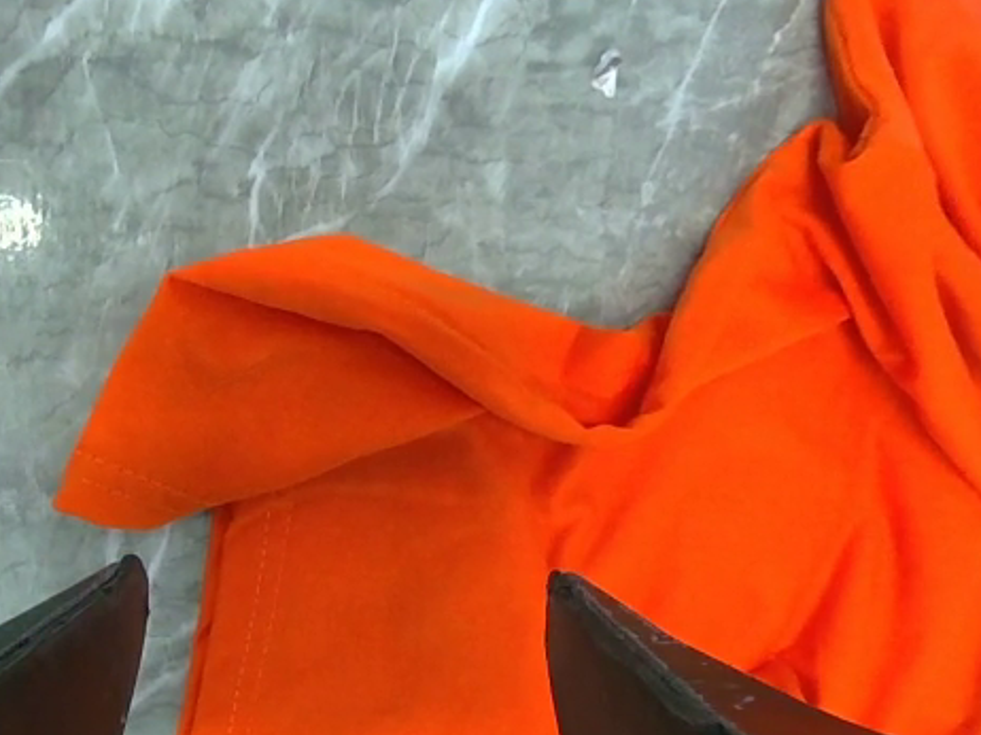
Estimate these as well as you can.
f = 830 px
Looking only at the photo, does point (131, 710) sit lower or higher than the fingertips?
Lower.
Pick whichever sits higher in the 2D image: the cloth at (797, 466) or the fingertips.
The cloth at (797, 466).
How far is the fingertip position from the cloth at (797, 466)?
8.7 inches.
